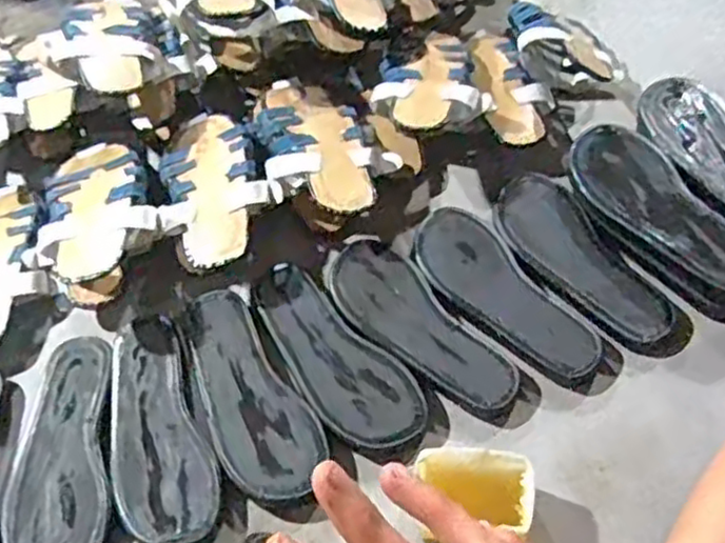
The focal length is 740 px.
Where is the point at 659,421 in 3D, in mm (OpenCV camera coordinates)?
(270, 137, 669)

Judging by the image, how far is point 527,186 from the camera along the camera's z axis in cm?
80.5

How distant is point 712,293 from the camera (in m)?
0.70

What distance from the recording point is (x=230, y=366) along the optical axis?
0.72 m

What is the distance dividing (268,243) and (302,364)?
15.2cm

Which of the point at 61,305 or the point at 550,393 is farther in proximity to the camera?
the point at 61,305

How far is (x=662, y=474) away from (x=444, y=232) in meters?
0.32

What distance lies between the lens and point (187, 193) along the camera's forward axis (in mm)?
795

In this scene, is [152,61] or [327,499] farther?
[152,61]

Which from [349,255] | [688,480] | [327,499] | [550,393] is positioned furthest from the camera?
[349,255]

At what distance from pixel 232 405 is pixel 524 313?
0.979 feet

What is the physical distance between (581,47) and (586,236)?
235 millimetres

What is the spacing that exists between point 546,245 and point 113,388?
1.498 feet

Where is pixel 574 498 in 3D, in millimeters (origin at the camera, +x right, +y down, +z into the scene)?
(188, 201, 650)

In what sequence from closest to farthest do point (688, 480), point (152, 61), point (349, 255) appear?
point (688, 480)
point (349, 255)
point (152, 61)

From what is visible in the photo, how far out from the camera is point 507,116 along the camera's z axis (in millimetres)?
823

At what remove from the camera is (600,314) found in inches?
28.35

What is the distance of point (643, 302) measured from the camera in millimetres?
721

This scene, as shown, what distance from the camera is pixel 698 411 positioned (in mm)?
675

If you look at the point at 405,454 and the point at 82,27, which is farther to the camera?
the point at 82,27

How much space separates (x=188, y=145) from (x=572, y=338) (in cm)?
47.1

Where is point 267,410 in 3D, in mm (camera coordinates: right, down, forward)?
(-89, 131, 694)

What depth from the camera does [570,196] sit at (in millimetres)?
783
